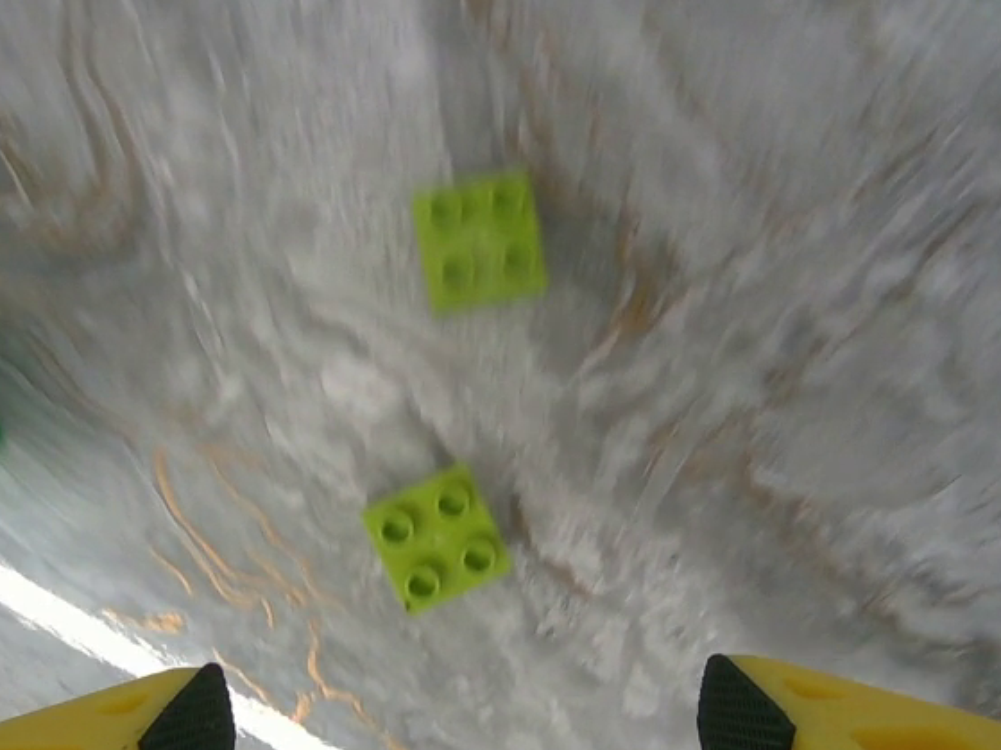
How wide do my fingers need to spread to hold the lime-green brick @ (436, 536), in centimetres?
3.1cm.
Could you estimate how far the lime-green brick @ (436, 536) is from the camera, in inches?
7.4in.
